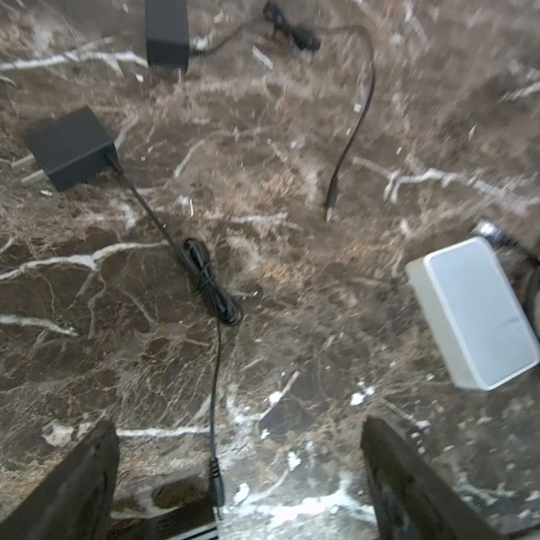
gripper aperture needed for the white box at [472, 312]?

Close to 77 mm.

Estimate the camera's range to the plug at [215, 485].

Depth: 193 mm.

Between the white box at [472, 312] and the plug at [215, 485], what's the distance?

Around 226 mm, point to point.

